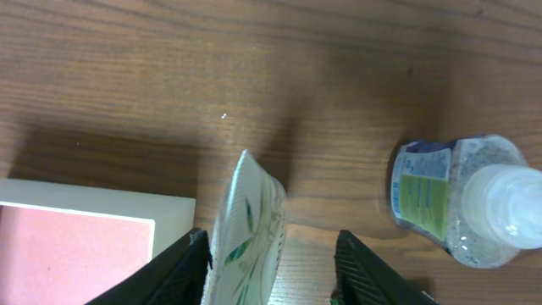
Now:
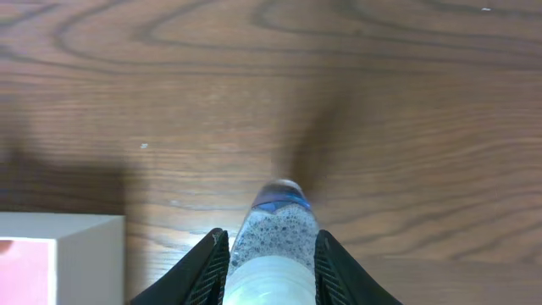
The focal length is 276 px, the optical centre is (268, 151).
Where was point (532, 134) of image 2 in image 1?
out of view
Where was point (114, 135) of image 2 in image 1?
[189, 100]
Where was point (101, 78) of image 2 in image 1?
[177, 32]
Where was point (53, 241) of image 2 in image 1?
[153, 221]
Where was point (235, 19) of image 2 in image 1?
out of view
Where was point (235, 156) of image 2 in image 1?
[335, 137]
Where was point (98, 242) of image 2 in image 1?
[180, 227]
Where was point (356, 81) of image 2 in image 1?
[476, 66]
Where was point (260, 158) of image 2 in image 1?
[363, 142]
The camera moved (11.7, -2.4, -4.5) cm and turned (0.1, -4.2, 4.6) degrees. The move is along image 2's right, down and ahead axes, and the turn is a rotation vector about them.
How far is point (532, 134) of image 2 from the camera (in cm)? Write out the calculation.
In image 1: out of view, so can't triangulate
Depth by eye: about 27.1 cm
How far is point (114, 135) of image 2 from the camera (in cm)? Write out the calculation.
In image 1: (189, 100)
Lens distortion: small
With the camera's turn undone = (189, 100) rotated by (-0.1, 4.2, -4.6) degrees = (207, 107)
Parallax in x = 207 - 114 = 93 px
Pixels from centre = 207 - 268 = -61 px
Depth = (focal length * move right - pixels from centre * move ahead) / parallax = (276 * 11.7 - (-61) * (-4.5)) / 93 = (3229.2 - 274.5) / 93 = 2954.7 / 93 = 31.8 cm
